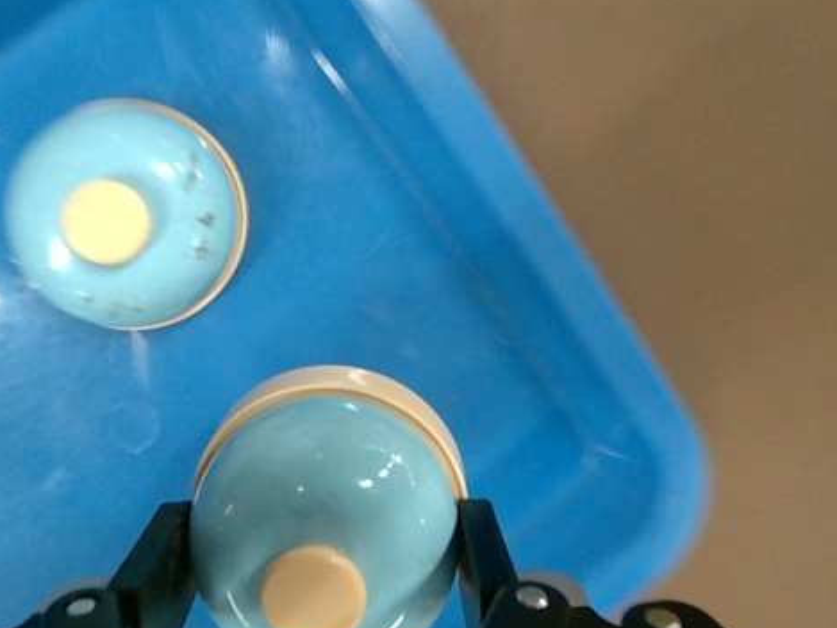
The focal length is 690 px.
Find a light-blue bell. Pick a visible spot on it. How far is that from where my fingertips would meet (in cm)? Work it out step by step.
Where the fingertips would meet: at (324, 530), depth: about 16.4 cm
Light-blue bell: at (331, 491), depth: about 13.3 cm
Forward = object depth - fingertip depth = 13.3 - 16.4 = -3.1 cm
Right of the fingertips: about 0.3 cm
Down from the fingertips: about -1.9 cm
Total distance = sqrt(forward^2 + right^2 + down^2) = sqrt((-3.1)^2 + 0.3^2 + (-1.9)^2) = 3.6 cm
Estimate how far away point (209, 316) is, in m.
0.212
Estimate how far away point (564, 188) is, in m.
0.225
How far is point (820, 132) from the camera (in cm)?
23.6
